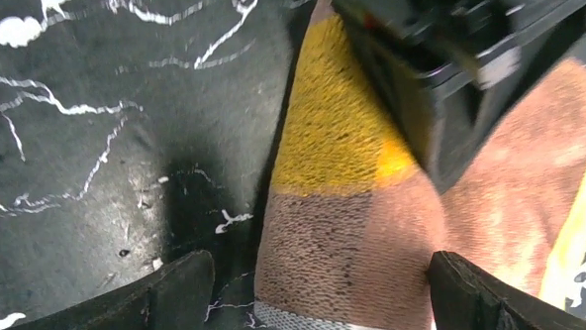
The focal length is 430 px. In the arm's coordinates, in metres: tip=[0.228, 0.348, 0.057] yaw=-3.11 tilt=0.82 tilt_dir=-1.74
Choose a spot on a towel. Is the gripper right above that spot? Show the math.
Towel: at (359, 224)
Where the gripper would land: (320, 259)
Offset right in the picture ≈ 0.012 m
Offset up in the picture ≈ 0.013 m
Picture right, in the arm's axes = (cos(yaw), sin(yaw)) = (cos(-3.11), sin(-3.11)) = (-1.000, -0.032)
Picture up, in the arm's axes = (-sin(yaw), cos(yaw)) = (0.032, -1.000)
Move = offset right × picture right + offset up × picture up = 0.012 × (-1.000, -0.032) + 0.013 × (0.032, -1.000) = (-0.012, -0.013) m
Target = tip + move = (0.228, 0.348) + (-0.012, -0.013) = (0.216, 0.335) m
Length of the move = √((-0.012)² + (-0.013)²) = 0.018 m
Lined up (within 0.02 m)? 0.018 < 0.02, so yes
